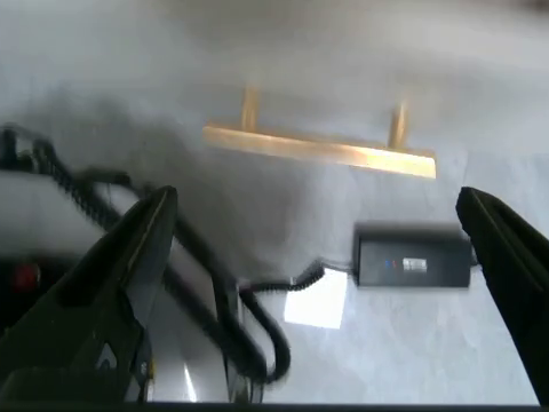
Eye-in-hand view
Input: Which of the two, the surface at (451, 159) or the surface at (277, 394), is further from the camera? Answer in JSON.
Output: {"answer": "surface at (277, 394)"}
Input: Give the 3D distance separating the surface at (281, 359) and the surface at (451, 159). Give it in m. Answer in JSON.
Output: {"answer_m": 0.451}
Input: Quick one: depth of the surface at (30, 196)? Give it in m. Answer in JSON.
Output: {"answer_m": 0.476}
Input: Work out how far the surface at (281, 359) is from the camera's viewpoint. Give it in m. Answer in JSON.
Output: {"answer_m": 0.610}
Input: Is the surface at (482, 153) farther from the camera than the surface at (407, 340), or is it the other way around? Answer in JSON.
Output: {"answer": "surface at (407, 340)"}
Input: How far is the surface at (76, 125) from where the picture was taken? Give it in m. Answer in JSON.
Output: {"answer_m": 0.697}
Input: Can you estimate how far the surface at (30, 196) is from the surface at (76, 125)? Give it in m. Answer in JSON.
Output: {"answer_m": 0.266}
